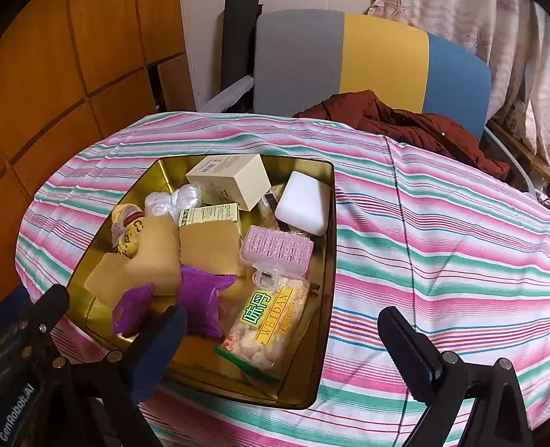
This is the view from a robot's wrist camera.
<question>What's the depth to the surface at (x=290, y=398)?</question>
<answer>approximately 15.0 centimeters</answer>
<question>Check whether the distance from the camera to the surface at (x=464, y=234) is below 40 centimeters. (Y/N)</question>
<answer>Y</answer>
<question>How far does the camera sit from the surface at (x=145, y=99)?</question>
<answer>approximately 84.2 centimeters</answer>
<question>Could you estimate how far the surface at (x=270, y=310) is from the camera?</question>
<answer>approximately 18.2 centimeters</answer>
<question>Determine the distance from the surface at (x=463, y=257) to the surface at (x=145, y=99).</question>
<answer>approximately 123.2 centimeters</answer>
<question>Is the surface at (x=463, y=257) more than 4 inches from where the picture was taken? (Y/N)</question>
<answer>Y</answer>
